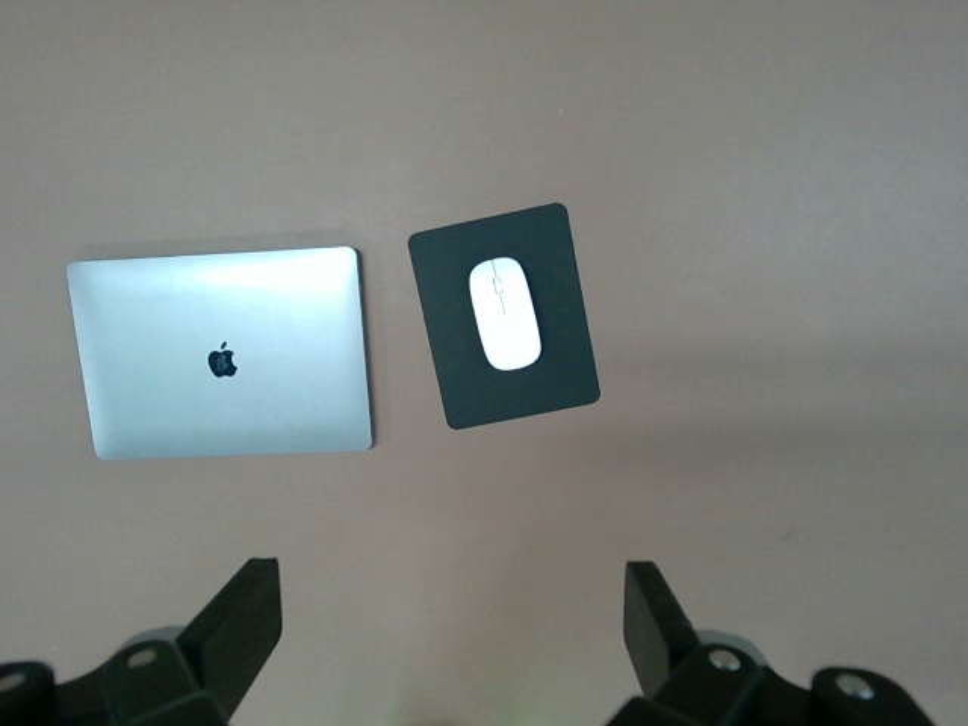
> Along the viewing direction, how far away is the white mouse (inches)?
23.1 inches
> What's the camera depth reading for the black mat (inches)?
24.4 inches
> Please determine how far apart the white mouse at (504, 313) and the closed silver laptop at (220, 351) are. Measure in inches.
11.8 inches
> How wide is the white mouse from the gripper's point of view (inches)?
2.3 inches
